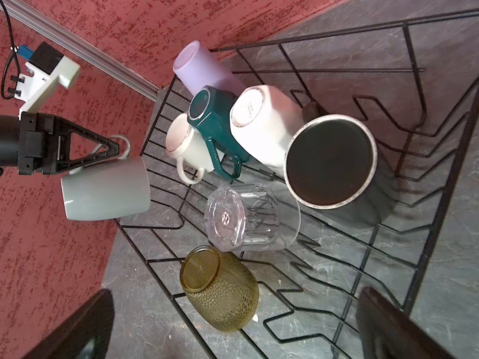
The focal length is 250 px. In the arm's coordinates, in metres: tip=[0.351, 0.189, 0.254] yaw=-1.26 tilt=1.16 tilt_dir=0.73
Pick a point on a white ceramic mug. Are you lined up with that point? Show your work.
White ceramic mug: pixel (106, 189)
Going straight down, the gripper lands at: (394, 309)
Gap right in the picture ≈ -0.252 m
Gap up in the picture ≈ 0.132 m
Picture right, in the arm's axes = (cos(yaw), sin(yaw)) = (cos(-1.26), sin(-1.26)) = (0.306, -0.952)
Picture up, in the arm's axes = (-sin(yaw), cos(yaw)) = (0.952, 0.306)
Move = gap right × picture right + gap up × picture up = -0.252 × (0.306, -0.952) + 0.132 × (0.952, 0.306) = (0.049, 0.280) m
Goal = tip + move = (0.351, 0.189) + (0.049, 0.280) = (0.400, 0.469) m
Distance to move = √(0.049² + 0.280²) = 0.284 m
Lined up (within 0.02 m)? 0.284 ≥ 0.02, so no
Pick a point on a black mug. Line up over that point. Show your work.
Black mug: pixel (341, 178)
Going straight down, the gripper lands at: (394, 309)
Gap right in the picture ≈ 0.016 m (measured in the arm's xy plane; from this camera angle, the point appears left of the landing spot)
Gap up in the picture ≈ 0.084 m
Picture right, in the arm's axes = (cos(yaw), sin(yaw)) = (cos(-1.26), sin(-1.26)) = (0.306, -0.952)
Picture up, in the arm's axes = (-sin(yaw), cos(yaw)) = (0.952, 0.306)
Move = gap right × picture right + gap up × picture up = 0.016 × (0.306, -0.952) + 0.084 × (0.952, 0.306) = (0.085, 0.010) m
Goal = tip + move = (0.351, 0.189) + (0.085, 0.010) = (0.436, 0.199) m
Distance to move = √(0.085² + 0.010²) = 0.086 m
Lined up before moving (within 0.02 m)? 0.086 ≥ 0.02, so no
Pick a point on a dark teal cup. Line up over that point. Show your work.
Dark teal cup: pixel (212, 103)
Going straight down, the gripper lands at: (394, 309)
Gap right in the picture ≈ -0.114 m
Gap up in the picture ≈ 0.226 m
Picture right, in the arm's axes = (cos(yaw), sin(yaw)) = (cos(-1.26), sin(-1.26)) = (0.306, -0.952)
Picture up, in the arm's axes = (-sin(yaw), cos(yaw)) = (0.952, 0.306)
Move = gap right × picture right + gap up × picture up = -0.114 × (0.306, -0.952) + 0.226 × (0.952, 0.306) = (0.180, 0.178) m
Goal = tip + move = (0.351, 0.189) + (0.180, 0.178) = (0.531, 0.367) m
Distance to move = √(0.180² + 0.178²) = 0.253 m
Lined up before moving (within 0.02 m)? 0.253 ≥ 0.02, so no
